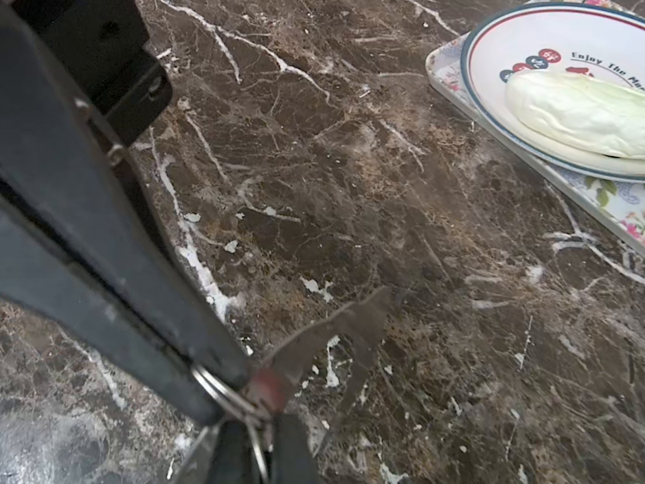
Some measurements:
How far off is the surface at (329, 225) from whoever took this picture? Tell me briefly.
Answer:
The distance between the lens and the surface at (329, 225) is 34.2 cm.
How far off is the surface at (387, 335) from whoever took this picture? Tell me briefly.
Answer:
The distance between the lens and the surface at (387, 335) is 30.5 cm.
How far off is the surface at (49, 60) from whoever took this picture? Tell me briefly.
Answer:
The distance between the lens and the surface at (49, 60) is 8.0 cm.
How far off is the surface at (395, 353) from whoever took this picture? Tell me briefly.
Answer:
The distance between the lens and the surface at (395, 353) is 29.9 cm.
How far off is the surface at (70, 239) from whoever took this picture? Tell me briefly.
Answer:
The distance between the lens and the surface at (70, 239) is 7.9 cm.
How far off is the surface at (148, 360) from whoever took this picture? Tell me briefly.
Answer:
The distance between the lens and the surface at (148, 360) is 8.3 cm.
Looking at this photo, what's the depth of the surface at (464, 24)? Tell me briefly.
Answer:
From where the picture was taken, the surface at (464, 24) is about 47.0 cm away.
